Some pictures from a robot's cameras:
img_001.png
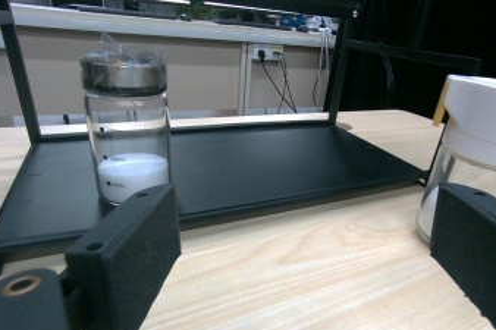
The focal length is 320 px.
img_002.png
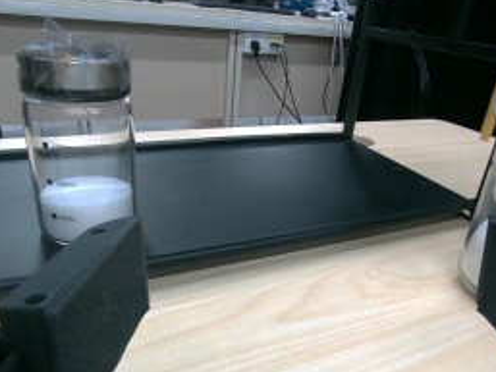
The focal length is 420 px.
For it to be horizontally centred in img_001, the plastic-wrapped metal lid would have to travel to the right.
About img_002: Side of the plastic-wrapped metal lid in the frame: left.
